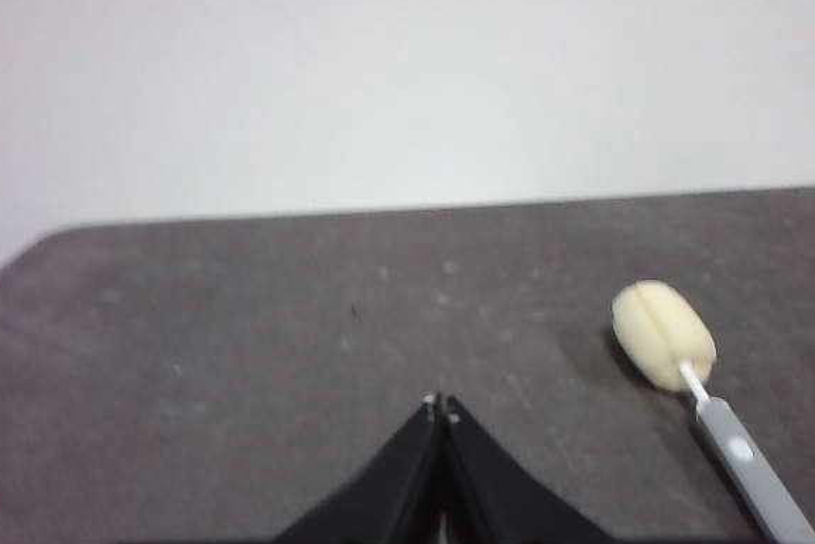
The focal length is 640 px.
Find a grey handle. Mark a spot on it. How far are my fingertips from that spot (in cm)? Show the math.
Where the fingertips would meet: at (441, 418), depth ≈ 13.3 cm
Grey handle: at (777, 513), depth ≈ 30.3 cm
Forward = object depth − fingertip depth = 30.3 − 13.3 = 17.0 cm
Right of the fingertips ≈ 15.8 cm
Down from the fingertips ≈ 7.9 cm
Straight-line distance = √(forward² + right² + down²) = √(17.0² + 15.8² + 7.9²) = 24.5 cm
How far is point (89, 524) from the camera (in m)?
0.317
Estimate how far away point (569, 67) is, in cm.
71.7
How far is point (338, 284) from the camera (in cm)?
57.6
